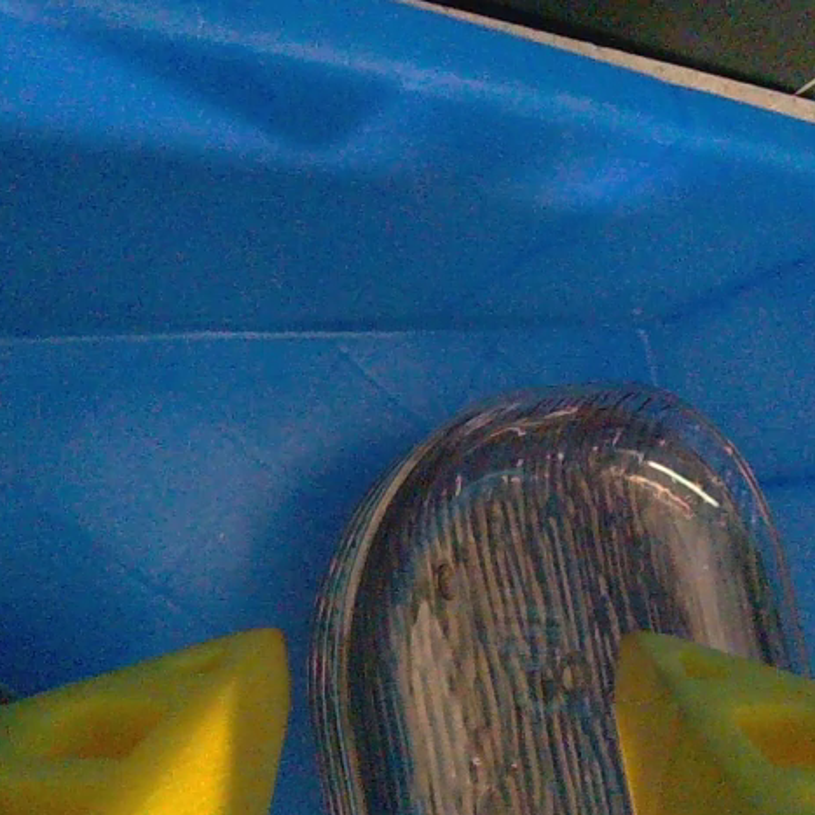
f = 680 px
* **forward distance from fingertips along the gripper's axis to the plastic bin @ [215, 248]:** 5 cm
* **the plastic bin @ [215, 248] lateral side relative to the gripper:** left
